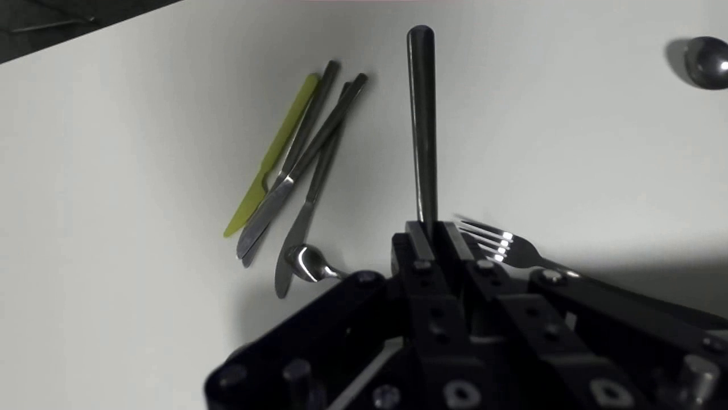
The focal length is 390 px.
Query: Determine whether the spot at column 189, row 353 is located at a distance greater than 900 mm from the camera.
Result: No
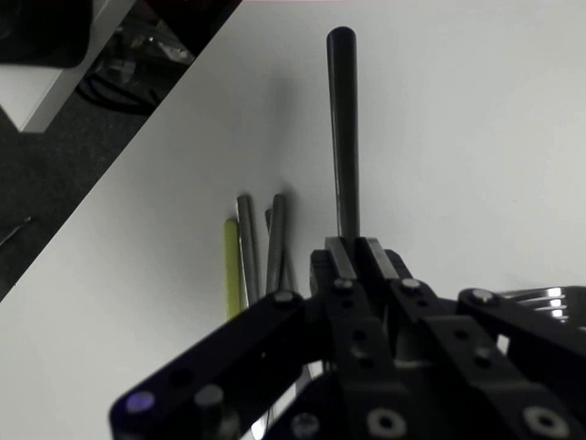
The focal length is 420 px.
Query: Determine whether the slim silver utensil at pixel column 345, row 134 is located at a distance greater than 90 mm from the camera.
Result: Yes
